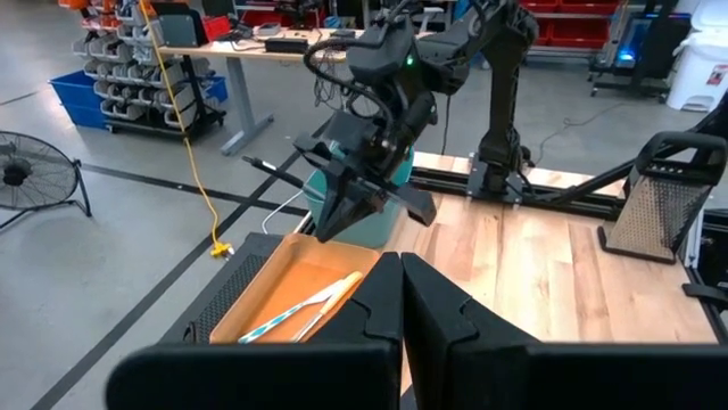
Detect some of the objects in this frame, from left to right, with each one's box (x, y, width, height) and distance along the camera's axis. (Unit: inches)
black fan: [0, 131, 91, 98], 83.8 in
blue plastic bin: [50, 71, 51, 41], 121.6 in
yellow extension cord: [139, 0, 95, 257], 77.6 in
red storage bin: [204, 16, 26, 25], 96.3 in
blue plastic bin: [206, 76, 23, 26], 137.0 in
orange tray: [209, 233, 171, 111], 28.3 in
red storage bin: [551, 19, 58, 30], 155.4 in
metal box grater: [598, 132, 129, 131], 25.4 in
white trash can: [667, 30, 61, 82], 118.6 in

